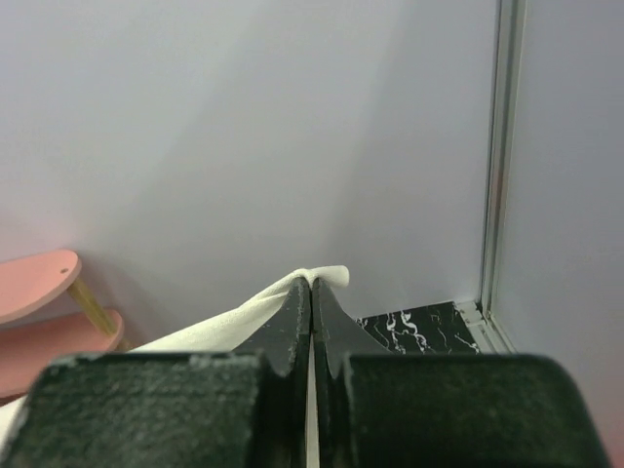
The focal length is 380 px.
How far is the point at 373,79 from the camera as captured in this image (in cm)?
60.8

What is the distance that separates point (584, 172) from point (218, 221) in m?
0.59

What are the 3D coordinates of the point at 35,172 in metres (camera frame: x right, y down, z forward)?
(-0.489, -0.115, 0.658)

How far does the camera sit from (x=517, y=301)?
2.473 feet

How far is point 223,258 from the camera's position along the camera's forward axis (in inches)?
31.17

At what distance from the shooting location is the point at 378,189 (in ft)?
2.37

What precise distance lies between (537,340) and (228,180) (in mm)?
640

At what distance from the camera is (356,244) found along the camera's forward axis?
0.79 m

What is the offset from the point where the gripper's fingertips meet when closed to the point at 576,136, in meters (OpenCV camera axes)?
(0.342, -0.151, 0.343)

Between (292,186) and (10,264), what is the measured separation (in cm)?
57.6

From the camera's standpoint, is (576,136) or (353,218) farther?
(353,218)

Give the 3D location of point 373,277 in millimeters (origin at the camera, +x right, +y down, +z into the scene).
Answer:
(129, 87, 850)

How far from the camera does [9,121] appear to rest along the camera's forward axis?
1.992 feet

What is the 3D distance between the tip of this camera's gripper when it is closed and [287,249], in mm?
641

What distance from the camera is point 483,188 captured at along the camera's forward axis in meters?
0.73

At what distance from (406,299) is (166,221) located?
1.822 feet

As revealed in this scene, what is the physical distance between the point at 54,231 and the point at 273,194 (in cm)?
43.2

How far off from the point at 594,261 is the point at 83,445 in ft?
2.02

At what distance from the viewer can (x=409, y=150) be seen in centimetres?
68.1

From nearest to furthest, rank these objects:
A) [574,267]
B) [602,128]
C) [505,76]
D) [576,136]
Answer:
[602,128] → [576,136] → [574,267] → [505,76]

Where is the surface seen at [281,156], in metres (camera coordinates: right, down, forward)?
(-0.061, -0.143, 0.672)

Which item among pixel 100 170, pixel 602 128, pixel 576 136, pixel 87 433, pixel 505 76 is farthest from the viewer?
pixel 100 170

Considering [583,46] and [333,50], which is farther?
[333,50]

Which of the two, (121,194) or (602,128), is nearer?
(602,128)

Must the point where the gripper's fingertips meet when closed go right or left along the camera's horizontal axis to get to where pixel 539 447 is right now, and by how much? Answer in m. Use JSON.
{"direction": "right", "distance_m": 0.019}

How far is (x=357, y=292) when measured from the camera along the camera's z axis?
0.87 meters

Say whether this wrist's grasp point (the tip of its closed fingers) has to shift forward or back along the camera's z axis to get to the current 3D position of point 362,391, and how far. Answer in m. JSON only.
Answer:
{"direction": "back", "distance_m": 0.116}
